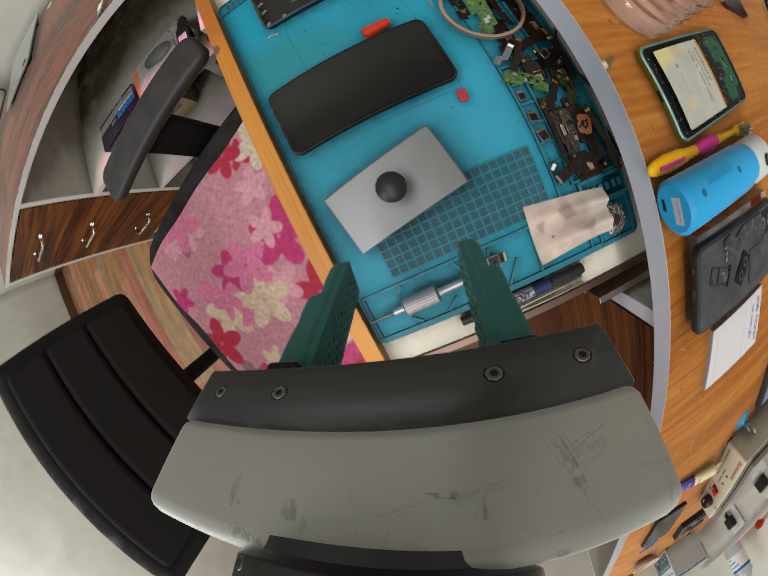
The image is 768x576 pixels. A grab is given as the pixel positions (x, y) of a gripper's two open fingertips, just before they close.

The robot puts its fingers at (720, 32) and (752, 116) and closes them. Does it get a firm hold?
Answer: No

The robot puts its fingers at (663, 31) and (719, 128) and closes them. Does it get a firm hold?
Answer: No

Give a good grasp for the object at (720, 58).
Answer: [[676, 28], [721, 126]]

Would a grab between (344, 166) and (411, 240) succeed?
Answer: Yes

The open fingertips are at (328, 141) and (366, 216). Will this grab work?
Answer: No

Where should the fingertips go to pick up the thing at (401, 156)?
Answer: [[367, 153], [423, 228]]

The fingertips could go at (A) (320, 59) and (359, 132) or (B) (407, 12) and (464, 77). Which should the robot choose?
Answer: A

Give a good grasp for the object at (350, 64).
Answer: [[339, 49], [381, 122]]

